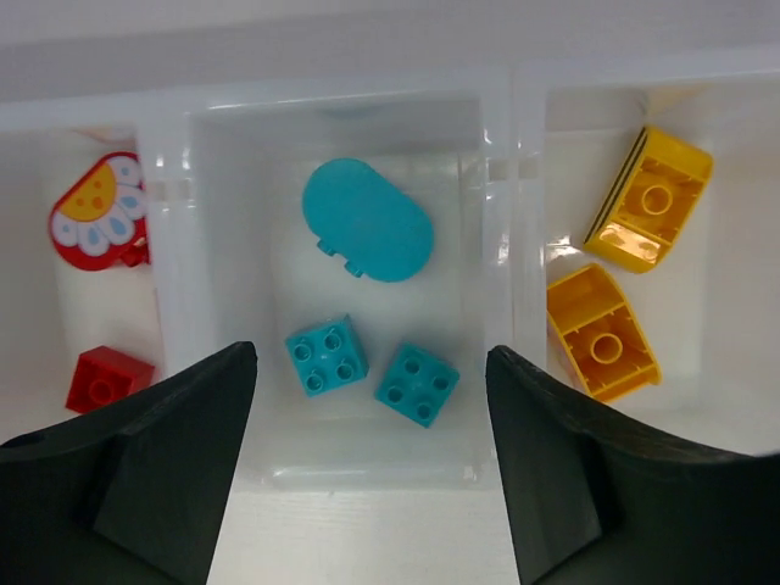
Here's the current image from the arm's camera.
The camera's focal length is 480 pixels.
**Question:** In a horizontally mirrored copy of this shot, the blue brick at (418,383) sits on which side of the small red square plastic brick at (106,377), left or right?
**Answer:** left

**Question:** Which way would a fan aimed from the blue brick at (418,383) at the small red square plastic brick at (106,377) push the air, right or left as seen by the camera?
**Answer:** left

